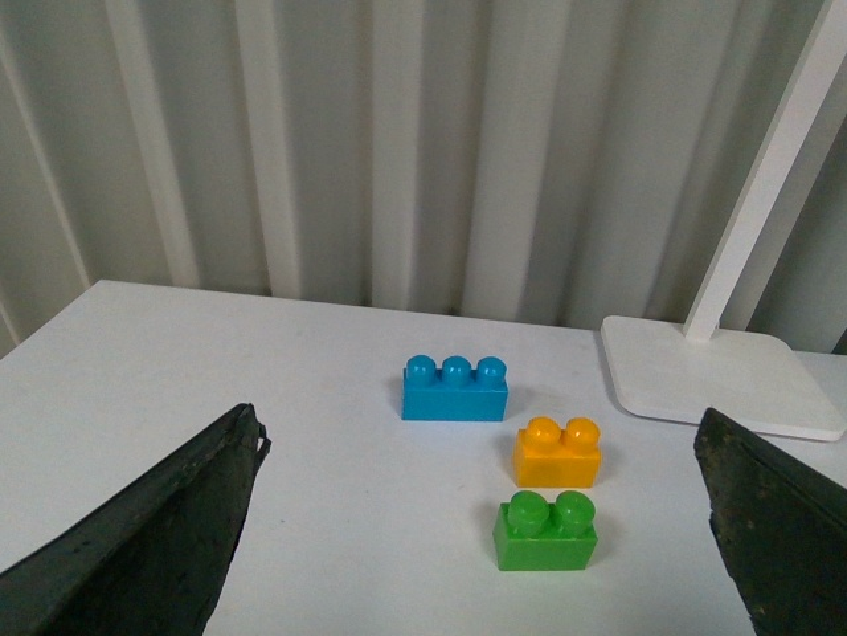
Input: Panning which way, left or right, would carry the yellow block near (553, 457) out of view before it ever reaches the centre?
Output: left
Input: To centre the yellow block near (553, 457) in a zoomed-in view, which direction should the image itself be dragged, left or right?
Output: left
